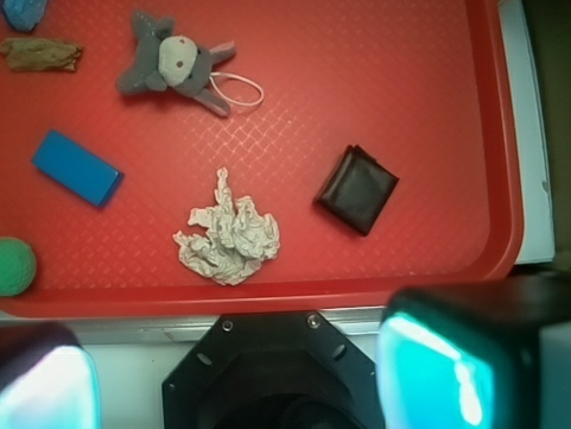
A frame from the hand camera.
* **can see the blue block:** Y
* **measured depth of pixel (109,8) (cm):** 28.0
